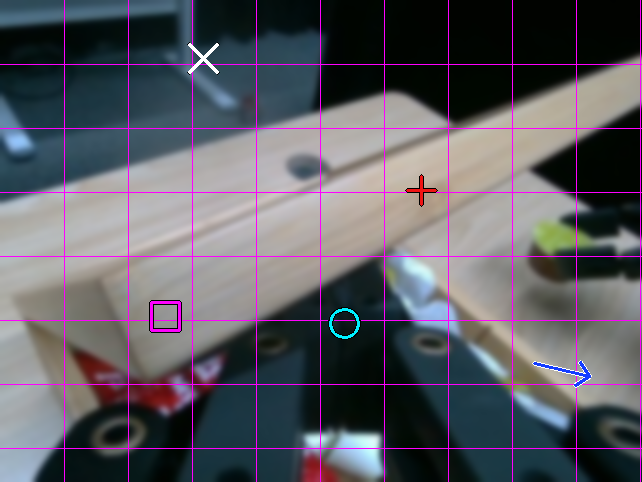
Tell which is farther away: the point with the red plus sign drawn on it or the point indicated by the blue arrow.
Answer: It would be the point indicated by the blue arrow.
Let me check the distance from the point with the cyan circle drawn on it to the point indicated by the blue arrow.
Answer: Straight line: 369 millimeters.
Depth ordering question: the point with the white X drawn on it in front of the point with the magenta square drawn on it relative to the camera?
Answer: No.
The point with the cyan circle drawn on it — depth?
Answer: It's roughly 80 millimeters from the lens.
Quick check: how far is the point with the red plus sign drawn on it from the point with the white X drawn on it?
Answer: Around 2106 millimeters.
